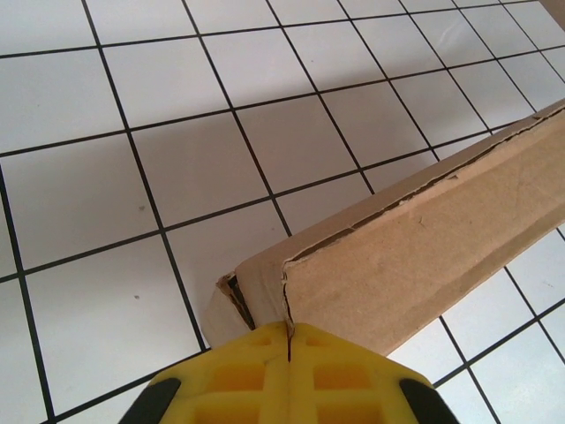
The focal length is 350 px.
<question>What's the camera-distance offset of the point at (555,257) beyond the point at (523,361)?</question>
<answer>The point at (555,257) is 5.8 centimetres farther back.</answer>
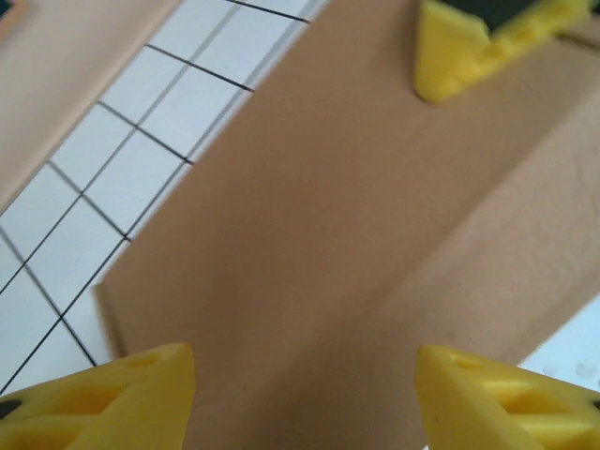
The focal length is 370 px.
<question>What's the camera-distance offset of the point at (314,70) beyond the point at (587,238)?</question>
<answer>The point at (314,70) is 7.9 centimetres farther back.</answer>
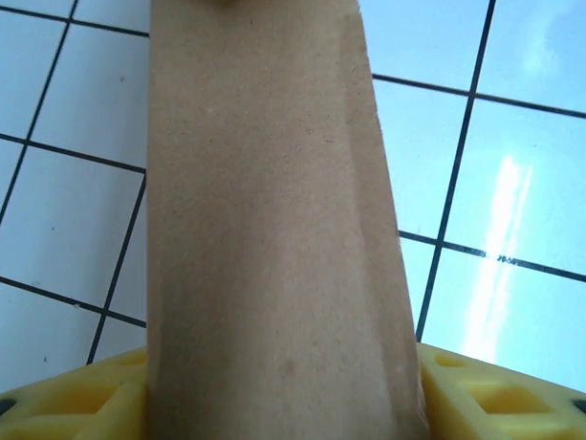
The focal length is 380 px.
<question>What's the camera-distance offset of the point at (143,103) beyond the point at (358,210)?</question>
<answer>The point at (143,103) is 19.2 centimetres farther back.</answer>
